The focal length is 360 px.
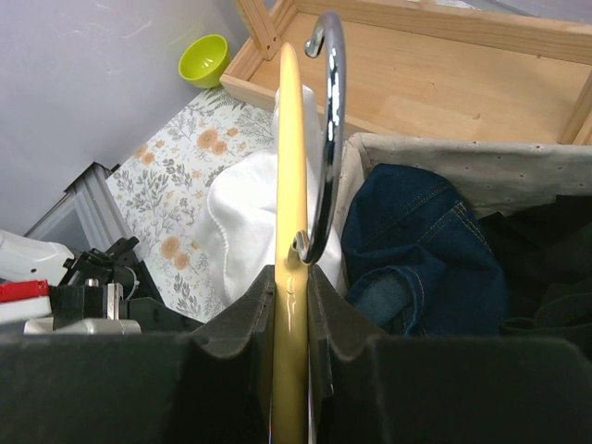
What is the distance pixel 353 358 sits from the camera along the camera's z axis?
0.043 meters

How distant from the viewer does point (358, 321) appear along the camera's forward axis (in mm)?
87

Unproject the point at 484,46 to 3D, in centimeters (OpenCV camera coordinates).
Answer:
(28.6, -27.2, 54.6)

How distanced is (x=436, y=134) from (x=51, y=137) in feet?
2.314

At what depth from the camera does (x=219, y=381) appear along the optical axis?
48mm

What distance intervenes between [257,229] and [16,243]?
15.48 inches

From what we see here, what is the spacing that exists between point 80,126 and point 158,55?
209 mm

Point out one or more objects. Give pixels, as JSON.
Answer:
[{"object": "yellow hanger", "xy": [289, 139]}]

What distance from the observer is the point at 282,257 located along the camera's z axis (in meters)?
0.123

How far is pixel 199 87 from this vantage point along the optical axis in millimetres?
727

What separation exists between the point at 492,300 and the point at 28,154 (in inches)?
32.20

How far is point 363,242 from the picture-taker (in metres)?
0.367

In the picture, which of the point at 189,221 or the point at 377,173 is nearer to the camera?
the point at 377,173

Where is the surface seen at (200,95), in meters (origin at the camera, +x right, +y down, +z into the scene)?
(-0.200, -0.272, 0.755)

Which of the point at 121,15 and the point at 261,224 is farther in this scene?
the point at 121,15

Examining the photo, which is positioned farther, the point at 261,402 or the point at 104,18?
the point at 104,18

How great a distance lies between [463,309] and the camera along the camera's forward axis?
1.094 feet

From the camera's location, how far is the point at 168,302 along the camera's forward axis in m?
0.595
